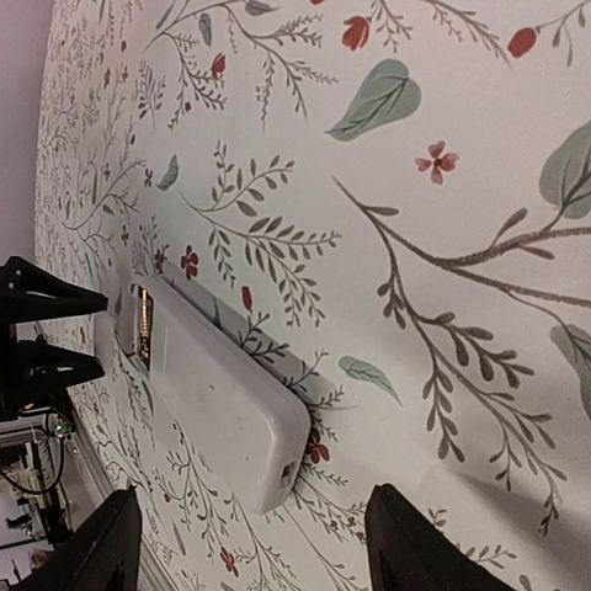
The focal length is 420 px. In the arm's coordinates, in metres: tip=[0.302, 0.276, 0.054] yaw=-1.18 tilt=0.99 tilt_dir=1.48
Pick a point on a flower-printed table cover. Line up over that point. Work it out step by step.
Flower-printed table cover: pixel (385, 187)
Where the gripper would land: (371, 456)
Error right in the picture ≈ 0.008 m
Error up in the picture ≈ 0.081 m
Picture right, in the arm's axes = (cos(yaw), sin(yaw)) = (cos(-1.18), sin(-1.18)) = (0.381, -0.925)
Picture up, in the arm's axes = (-sin(yaw), cos(yaw)) = (0.925, 0.381)
Move = error right × picture right + error up × picture up = 0.008 × (0.381, -0.925) + 0.081 × (0.925, 0.381) = (0.078, 0.023) m
Target = tip + move = (0.302, 0.276) + (0.078, 0.023) = (0.380, 0.299) m
Length of the move = √(0.078² + 0.023²) = 0.081 m
Lined up before moving (within 0.02 m)? 0.081 ≥ 0.02, so no
